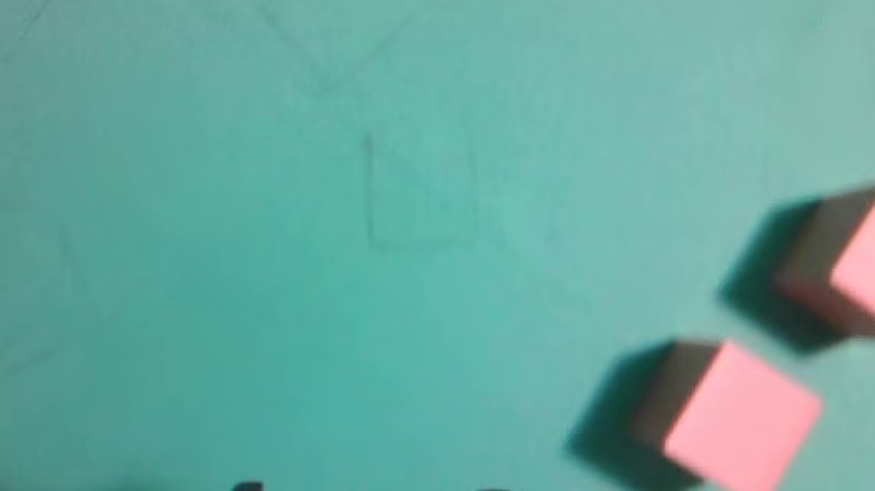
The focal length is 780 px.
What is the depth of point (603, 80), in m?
0.222
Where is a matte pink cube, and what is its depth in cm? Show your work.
Pixel: (724, 415)
Endpoints: (692, 473), (759, 359)
Apparent span = √((759 − 692)² + (473 − 359)²) = 132 px
Real span ≈ 3.3 cm
Distance from the camera = focal length × real span ÷ apparent span = 780 × 3.3 ÷ 132 = 19.5 cm
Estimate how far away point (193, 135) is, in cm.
21.7
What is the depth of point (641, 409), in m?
0.221
